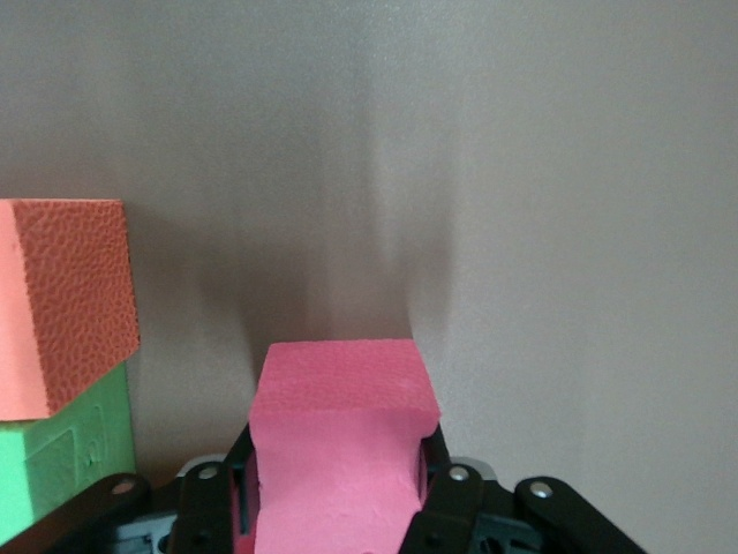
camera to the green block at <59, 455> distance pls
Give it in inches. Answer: 5.5
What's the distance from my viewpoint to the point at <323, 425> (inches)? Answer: 5.0
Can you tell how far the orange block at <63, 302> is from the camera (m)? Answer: 0.131
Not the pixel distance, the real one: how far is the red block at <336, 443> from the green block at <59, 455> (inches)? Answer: 3.5
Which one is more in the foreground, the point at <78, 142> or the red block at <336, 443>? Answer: red block at <336, 443>
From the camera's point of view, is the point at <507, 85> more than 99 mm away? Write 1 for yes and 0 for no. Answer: 1
